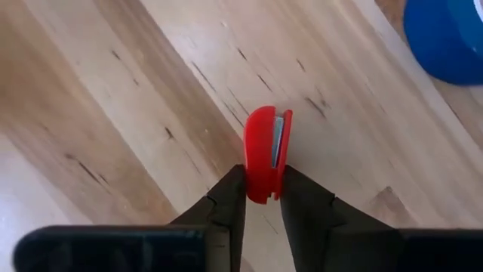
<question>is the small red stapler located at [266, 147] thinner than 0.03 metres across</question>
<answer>yes</answer>
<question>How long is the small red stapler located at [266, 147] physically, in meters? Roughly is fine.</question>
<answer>0.04 metres</answer>
